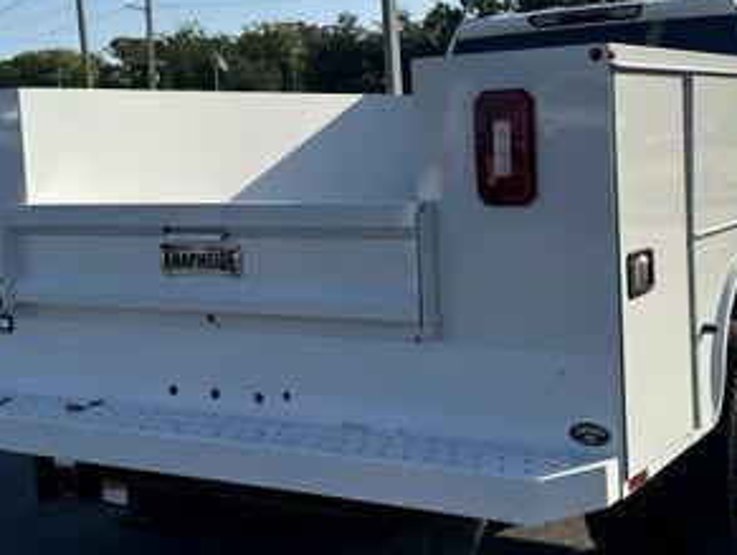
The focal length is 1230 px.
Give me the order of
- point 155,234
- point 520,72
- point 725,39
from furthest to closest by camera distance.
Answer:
point 725,39 → point 155,234 → point 520,72

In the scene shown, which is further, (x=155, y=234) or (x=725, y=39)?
(x=725, y=39)

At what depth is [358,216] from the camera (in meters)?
3.51

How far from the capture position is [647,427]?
328 cm

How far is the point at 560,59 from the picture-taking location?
3.13m

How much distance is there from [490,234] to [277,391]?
0.89 meters

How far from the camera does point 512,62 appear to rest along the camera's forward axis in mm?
3206

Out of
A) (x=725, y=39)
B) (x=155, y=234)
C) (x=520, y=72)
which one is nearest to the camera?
(x=520, y=72)

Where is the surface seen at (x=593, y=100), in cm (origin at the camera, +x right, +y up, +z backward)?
(58, 45, -310)

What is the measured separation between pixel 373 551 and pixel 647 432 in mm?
1901

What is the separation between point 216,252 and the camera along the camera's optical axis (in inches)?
150

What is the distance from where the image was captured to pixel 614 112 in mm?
3098

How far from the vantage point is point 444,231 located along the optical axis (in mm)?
3381

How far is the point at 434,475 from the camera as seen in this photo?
3.22 metres

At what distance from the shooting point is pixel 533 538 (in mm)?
4915

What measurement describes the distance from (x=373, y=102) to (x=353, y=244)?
2.58 m

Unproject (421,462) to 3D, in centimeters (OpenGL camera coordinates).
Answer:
(14, -49, -327)

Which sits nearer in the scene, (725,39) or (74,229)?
(74,229)

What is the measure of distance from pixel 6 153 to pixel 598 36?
3355 millimetres

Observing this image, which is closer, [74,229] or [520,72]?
[520,72]

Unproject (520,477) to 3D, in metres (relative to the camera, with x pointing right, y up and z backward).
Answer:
(0.39, -0.50, -3.10)

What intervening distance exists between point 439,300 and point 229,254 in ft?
2.43

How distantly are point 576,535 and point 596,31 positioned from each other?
9.23ft
